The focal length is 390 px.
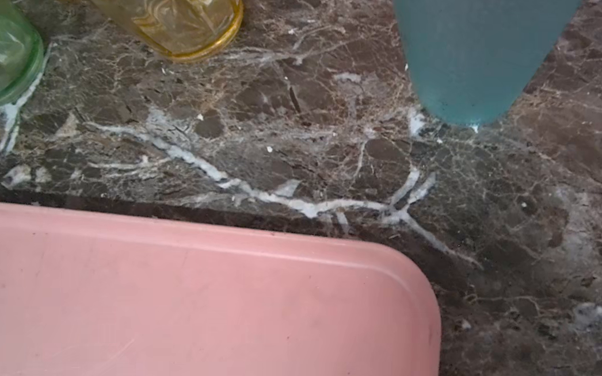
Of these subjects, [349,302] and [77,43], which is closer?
[349,302]

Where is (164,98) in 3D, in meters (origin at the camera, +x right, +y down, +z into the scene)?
(-0.074, -0.047, 0.253)

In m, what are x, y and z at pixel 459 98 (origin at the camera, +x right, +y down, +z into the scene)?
(0.072, -0.038, 0.167)

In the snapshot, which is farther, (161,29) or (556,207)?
(161,29)

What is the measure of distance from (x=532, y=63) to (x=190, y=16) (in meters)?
0.171

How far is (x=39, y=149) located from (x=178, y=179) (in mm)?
89

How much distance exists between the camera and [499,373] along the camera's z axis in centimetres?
15.1

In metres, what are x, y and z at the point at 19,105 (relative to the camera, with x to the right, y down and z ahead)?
(-0.161, -0.044, 0.280)

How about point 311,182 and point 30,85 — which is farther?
point 30,85

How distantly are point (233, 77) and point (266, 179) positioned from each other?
65 mm

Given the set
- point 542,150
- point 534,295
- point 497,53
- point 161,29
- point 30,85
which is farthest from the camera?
point 30,85

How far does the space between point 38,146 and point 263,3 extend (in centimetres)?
15.1

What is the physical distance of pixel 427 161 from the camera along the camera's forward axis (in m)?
0.194

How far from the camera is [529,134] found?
18.2 centimetres

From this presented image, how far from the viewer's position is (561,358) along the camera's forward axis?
0.145 meters

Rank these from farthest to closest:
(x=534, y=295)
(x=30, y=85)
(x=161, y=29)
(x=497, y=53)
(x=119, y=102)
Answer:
(x=30, y=85) > (x=119, y=102) > (x=161, y=29) > (x=534, y=295) > (x=497, y=53)

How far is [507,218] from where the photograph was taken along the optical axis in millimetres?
172

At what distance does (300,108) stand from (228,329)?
11.4 centimetres

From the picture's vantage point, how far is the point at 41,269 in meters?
0.232

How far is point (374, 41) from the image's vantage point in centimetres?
22.7

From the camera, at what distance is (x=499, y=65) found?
139mm

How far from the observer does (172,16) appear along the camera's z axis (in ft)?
0.729

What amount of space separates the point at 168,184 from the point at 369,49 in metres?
0.131
